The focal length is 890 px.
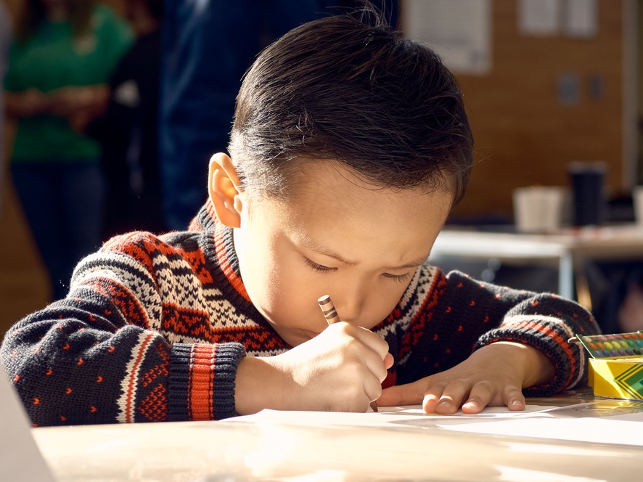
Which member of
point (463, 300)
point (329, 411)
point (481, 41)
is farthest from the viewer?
point (481, 41)

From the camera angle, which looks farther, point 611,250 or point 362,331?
point 611,250

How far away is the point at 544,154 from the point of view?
4744 millimetres

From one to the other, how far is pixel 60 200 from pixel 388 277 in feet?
7.73

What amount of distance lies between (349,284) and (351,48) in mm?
229

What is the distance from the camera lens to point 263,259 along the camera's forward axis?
88cm

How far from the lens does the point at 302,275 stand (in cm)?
84

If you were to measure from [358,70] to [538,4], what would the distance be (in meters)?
4.15

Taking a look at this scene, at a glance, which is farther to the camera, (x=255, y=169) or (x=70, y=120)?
(x=70, y=120)

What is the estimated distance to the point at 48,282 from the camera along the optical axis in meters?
3.55

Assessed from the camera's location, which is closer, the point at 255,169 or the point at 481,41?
the point at 255,169

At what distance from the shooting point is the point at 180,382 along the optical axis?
27.6 inches

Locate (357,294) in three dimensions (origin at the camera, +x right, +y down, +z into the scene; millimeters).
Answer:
(33, 50, 830)

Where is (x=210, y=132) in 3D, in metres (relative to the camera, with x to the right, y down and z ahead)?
(-0.19, -0.19, 1.56)

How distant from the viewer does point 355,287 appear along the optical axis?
2.71ft

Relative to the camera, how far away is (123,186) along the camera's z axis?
264cm

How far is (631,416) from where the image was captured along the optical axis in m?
0.68

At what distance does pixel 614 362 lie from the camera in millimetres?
778

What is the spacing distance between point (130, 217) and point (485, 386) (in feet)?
6.02

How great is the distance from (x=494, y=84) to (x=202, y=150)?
3.28 m

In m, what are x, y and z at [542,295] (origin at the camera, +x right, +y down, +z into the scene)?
(0.24, 0.06, 0.98)

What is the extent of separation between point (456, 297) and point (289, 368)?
0.37 metres

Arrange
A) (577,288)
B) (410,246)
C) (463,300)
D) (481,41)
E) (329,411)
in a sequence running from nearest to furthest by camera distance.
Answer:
(329,411) → (410,246) → (463,300) → (577,288) → (481,41)
